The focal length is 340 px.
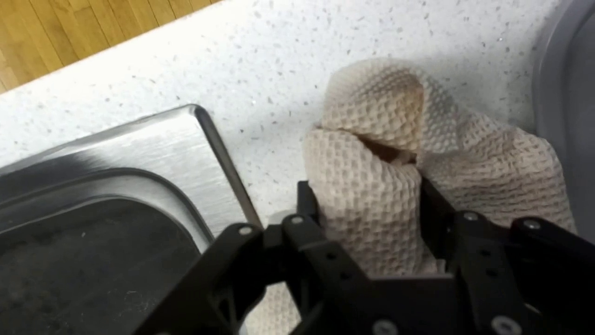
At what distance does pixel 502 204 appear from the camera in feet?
0.52

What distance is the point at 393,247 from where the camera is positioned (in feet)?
0.49

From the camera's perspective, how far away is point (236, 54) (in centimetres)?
18.0

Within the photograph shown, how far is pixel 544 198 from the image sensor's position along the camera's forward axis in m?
0.16

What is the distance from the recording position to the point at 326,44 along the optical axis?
0.573 ft

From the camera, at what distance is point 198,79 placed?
18.6 cm

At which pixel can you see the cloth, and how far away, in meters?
(367, 177), 0.146 meters

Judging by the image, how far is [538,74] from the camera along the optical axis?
0.15 m

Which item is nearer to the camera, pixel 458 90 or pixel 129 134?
pixel 458 90

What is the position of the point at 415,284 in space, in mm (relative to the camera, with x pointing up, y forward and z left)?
(-33, 92, -31)

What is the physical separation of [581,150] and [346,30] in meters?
0.14

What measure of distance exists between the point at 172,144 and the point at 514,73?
18.7 cm

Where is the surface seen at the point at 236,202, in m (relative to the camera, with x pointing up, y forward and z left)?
(-0.023, 0.206, 0.039)

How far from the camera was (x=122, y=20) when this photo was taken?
1.03 meters

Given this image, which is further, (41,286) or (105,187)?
(41,286)

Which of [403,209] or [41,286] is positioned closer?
[403,209]

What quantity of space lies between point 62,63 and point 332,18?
1221 millimetres

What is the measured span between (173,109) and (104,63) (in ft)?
0.15
